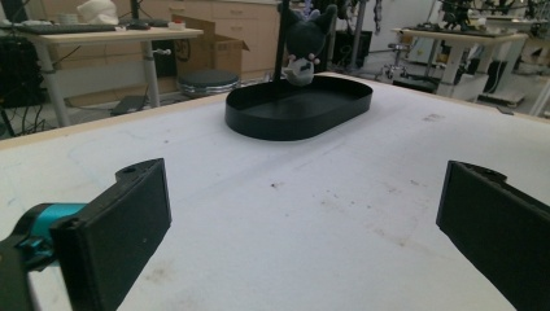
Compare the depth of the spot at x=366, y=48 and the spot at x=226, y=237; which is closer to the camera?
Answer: the spot at x=226, y=237
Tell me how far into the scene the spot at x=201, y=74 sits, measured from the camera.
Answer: approx. 56.6 inches
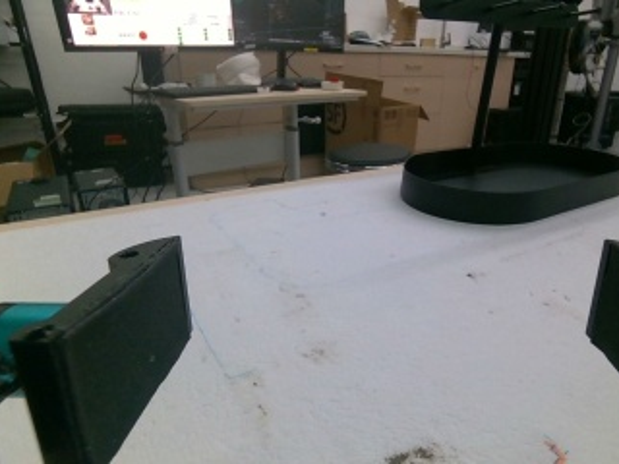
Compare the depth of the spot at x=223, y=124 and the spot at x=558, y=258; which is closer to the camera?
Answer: the spot at x=558, y=258
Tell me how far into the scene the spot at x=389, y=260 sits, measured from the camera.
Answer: approx. 11.8 inches
